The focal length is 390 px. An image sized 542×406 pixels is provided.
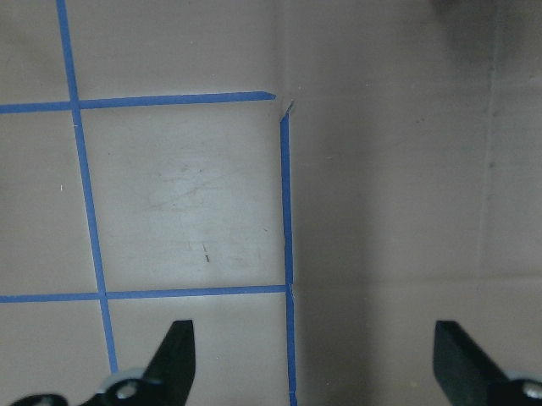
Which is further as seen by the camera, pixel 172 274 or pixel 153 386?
pixel 172 274

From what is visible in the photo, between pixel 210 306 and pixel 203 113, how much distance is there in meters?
0.240

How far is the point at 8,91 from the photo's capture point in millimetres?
441

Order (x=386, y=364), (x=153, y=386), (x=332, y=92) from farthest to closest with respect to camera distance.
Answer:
1. (x=386, y=364)
2. (x=332, y=92)
3. (x=153, y=386)

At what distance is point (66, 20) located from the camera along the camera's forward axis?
0.426 m

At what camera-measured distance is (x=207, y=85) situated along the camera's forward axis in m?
0.441

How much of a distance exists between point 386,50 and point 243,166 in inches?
8.14

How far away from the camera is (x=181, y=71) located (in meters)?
0.438

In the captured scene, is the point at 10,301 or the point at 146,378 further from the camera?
the point at 10,301

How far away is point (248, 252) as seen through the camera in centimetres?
48.4

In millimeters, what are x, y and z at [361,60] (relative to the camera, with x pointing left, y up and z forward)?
(-96, 159, 437)

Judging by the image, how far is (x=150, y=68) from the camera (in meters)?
0.437

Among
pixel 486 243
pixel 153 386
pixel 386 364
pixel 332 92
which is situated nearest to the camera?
pixel 153 386

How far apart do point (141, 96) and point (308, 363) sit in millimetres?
394

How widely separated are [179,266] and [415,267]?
29.3 centimetres

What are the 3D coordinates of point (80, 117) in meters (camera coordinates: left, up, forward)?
(0.223, 0.097, 0.448)

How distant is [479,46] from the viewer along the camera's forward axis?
435mm

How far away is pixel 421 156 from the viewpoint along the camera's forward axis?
0.461 m

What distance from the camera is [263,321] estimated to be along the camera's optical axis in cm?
50.3

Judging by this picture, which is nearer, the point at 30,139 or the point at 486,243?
the point at 30,139

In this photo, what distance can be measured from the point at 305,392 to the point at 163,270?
251 millimetres

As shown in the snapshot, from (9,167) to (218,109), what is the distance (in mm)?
255

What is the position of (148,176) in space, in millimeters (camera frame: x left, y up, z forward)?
(149, 31, 463)
